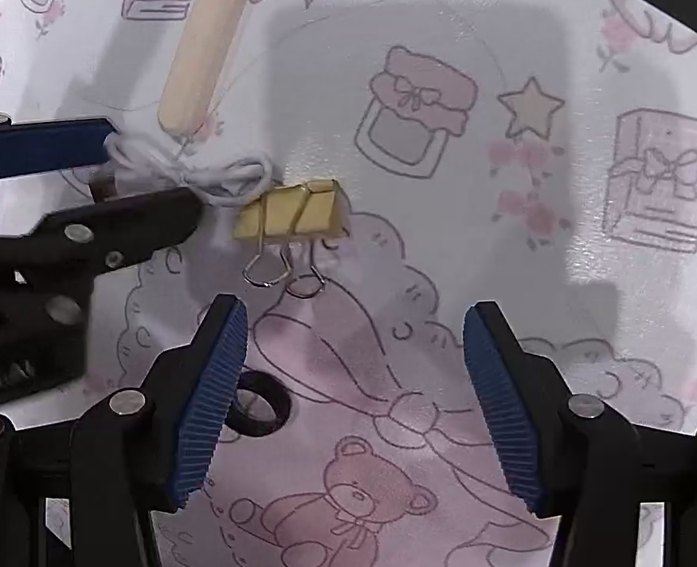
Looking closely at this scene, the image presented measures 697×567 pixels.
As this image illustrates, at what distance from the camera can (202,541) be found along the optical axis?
0.210m

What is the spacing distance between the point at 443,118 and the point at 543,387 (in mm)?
85

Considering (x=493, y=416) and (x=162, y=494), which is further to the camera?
(x=493, y=416)

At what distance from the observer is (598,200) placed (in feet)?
0.427

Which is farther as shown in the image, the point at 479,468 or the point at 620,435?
the point at 479,468

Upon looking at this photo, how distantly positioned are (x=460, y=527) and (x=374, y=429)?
5.4 centimetres

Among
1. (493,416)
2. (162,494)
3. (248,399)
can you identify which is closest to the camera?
(162,494)

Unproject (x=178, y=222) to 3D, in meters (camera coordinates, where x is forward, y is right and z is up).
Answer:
(0.142, -0.052, 0.017)

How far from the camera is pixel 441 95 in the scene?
5.33 inches

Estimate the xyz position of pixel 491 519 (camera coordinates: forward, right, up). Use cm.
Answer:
(16.5, 5.2, -9.1)

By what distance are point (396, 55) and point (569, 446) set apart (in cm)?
11.7

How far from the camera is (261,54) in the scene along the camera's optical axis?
0.147 m

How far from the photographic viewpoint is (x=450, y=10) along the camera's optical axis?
12.8 centimetres

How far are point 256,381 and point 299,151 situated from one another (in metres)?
0.082

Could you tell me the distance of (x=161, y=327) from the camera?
18.3 centimetres

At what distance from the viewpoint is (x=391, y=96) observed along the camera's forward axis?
0.139 meters

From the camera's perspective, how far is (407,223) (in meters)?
0.147

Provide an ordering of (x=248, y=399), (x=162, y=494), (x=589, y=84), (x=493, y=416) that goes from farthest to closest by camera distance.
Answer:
(x=248, y=399), (x=589, y=84), (x=493, y=416), (x=162, y=494)

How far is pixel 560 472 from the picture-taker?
0.072 m

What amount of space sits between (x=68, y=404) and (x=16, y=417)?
0.063 meters

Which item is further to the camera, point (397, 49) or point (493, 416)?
point (397, 49)

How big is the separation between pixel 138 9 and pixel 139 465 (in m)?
0.165

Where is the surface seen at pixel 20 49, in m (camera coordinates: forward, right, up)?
(0.178, -0.161, 0.103)
